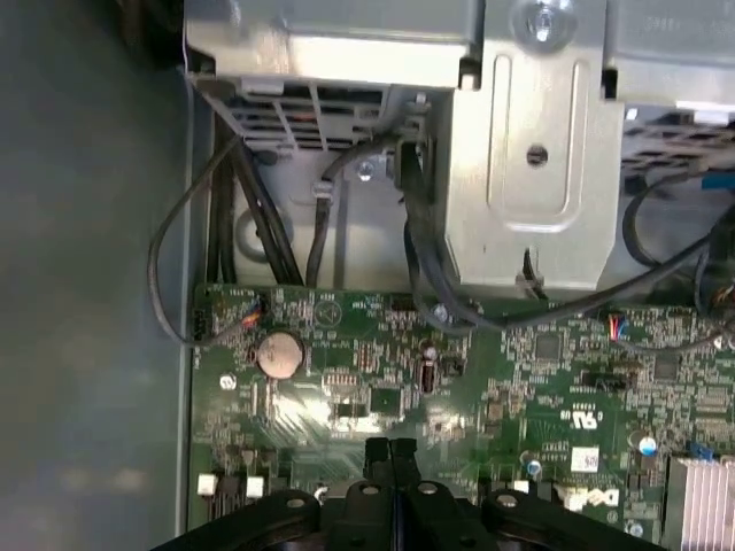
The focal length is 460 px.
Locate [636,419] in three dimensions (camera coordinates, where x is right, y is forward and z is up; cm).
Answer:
(12.9, 21.4, -6.6)

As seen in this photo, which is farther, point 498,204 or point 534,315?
point 534,315

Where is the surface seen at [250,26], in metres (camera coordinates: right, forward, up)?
(-0.031, 0.121, 0.068)

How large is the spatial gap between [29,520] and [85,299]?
54 mm

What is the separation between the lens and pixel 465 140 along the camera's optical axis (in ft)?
0.406

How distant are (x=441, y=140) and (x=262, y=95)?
57 millimetres

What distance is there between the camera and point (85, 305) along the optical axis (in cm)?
12.3

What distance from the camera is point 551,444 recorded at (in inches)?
8.39

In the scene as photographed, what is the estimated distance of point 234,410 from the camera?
20.7cm

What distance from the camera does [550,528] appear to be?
3.72 inches

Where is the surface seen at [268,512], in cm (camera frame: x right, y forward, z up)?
(-2.1, 9.9, -5.1)

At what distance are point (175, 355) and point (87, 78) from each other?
11.3 cm

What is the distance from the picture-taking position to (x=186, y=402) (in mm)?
204

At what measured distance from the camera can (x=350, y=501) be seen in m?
0.106

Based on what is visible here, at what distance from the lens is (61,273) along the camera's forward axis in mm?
111

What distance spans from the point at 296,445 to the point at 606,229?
0.158 metres

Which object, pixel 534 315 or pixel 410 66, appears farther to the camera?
pixel 534 315

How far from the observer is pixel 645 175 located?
8.60 inches

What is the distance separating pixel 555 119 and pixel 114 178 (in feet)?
0.417

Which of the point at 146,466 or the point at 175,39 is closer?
the point at 175,39

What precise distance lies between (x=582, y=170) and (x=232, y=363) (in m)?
0.160

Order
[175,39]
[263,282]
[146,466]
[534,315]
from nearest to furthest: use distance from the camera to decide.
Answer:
[175,39] < [146,466] < [534,315] < [263,282]

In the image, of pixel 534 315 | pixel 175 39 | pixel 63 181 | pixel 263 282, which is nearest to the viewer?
pixel 63 181
